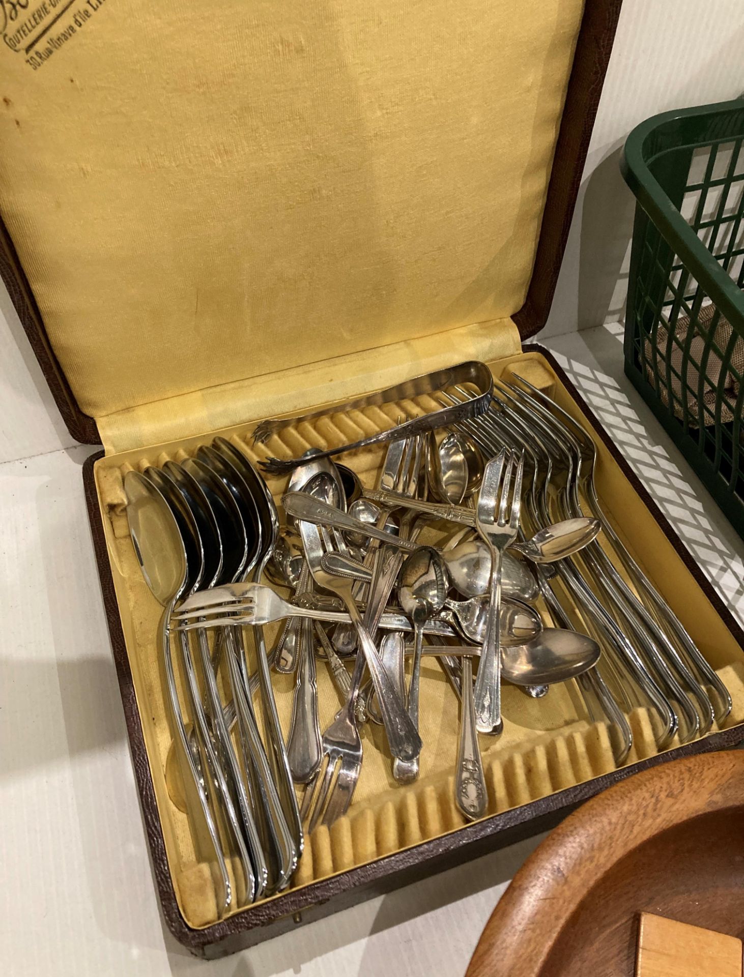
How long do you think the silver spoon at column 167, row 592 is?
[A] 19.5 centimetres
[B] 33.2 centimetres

[A] 19.5 centimetres

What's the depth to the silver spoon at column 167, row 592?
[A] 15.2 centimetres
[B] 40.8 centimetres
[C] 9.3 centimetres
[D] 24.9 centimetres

[B] 40.8 centimetres

